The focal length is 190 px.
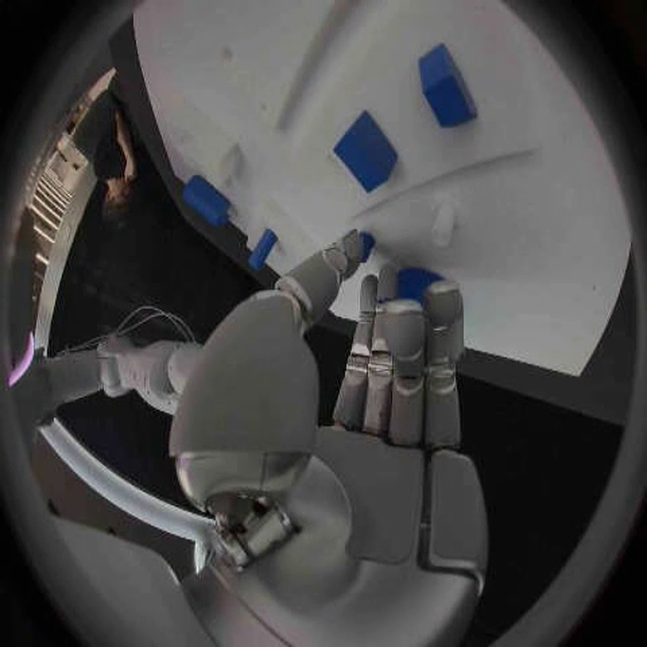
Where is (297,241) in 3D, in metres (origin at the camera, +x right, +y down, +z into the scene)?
(-0.030, -0.069, 0.186)

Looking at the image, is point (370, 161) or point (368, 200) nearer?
point (370, 161)

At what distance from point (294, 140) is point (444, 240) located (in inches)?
3.82

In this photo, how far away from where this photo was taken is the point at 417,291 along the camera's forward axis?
12.6cm

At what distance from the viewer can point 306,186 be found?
12.1 cm

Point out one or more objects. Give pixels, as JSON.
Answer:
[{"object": "board", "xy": [539, 202]}]

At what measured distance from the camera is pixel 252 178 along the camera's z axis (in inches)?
5.69

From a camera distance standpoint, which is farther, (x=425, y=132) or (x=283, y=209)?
(x=283, y=209)

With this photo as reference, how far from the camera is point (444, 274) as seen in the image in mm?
112

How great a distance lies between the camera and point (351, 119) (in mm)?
61

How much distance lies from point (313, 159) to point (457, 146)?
0.08m

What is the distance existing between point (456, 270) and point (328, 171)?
9.7 cm

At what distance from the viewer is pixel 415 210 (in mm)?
89

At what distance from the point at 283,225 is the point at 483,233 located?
6.63 inches

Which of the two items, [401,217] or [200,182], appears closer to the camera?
[401,217]

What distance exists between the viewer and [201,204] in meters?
0.19

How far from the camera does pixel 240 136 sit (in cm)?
10.4

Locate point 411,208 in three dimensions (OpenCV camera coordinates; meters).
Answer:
(0.048, -0.052, 0.089)
